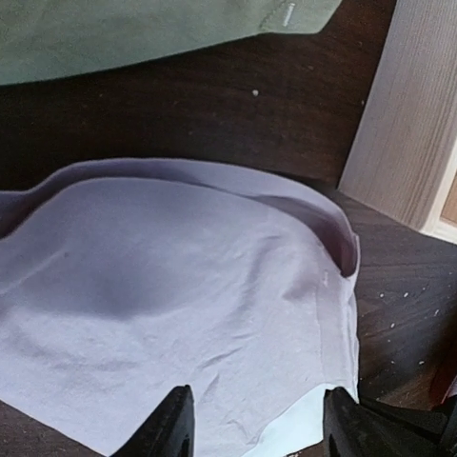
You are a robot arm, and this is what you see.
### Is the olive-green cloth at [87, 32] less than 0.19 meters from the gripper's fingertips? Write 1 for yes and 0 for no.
1

